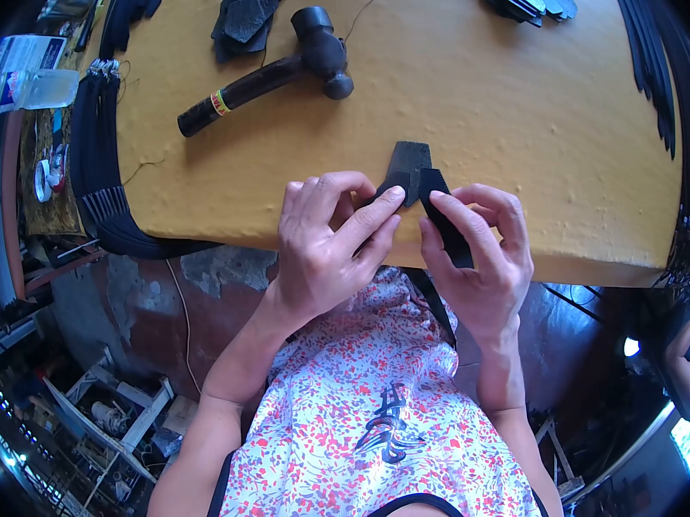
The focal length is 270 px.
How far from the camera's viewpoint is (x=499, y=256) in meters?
0.157

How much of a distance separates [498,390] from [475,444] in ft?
0.302

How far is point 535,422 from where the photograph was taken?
1.350m

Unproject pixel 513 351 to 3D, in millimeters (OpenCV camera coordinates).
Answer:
(185, 103, 236)

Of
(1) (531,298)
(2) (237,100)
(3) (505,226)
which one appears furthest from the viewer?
(1) (531,298)

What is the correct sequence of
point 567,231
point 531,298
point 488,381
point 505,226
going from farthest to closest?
point 531,298
point 488,381
point 567,231
point 505,226

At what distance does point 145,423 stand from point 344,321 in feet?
6.306

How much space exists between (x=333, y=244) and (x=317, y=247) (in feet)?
0.037

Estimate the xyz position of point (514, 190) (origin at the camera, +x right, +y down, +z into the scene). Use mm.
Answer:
(159, -64, 206)

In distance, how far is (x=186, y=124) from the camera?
18.7cm

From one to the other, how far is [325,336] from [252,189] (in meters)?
0.240

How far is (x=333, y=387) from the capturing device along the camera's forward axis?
278 millimetres

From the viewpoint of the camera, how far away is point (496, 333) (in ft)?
0.666

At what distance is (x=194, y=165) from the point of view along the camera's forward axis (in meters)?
0.220

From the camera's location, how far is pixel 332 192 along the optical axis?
0.591 feet

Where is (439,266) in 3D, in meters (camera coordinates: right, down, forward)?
(0.075, 0.007, 0.203)

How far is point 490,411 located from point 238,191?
443 millimetres

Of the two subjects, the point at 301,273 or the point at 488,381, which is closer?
the point at 301,273

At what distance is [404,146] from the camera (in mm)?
201

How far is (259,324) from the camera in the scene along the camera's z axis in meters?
0.255

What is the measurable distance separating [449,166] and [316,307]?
0.545ft

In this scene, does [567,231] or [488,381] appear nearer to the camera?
[567,231]

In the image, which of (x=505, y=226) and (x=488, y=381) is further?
(x=488, y=381)
